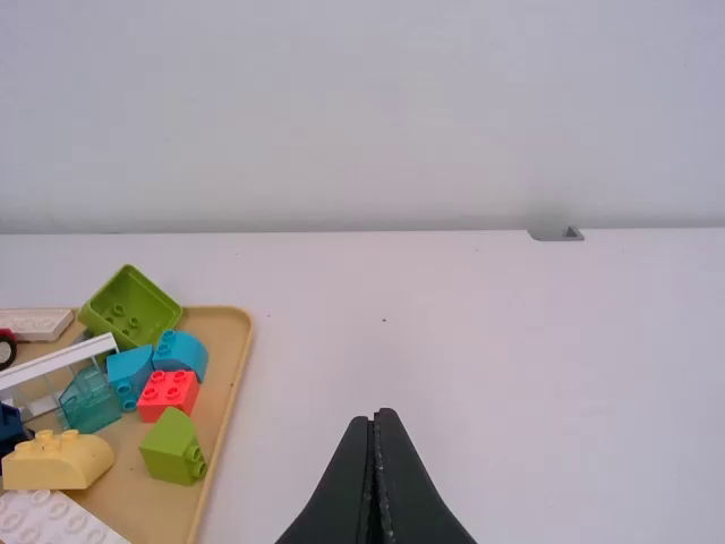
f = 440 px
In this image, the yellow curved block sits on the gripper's left.
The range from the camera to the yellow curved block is 259 millimetres.
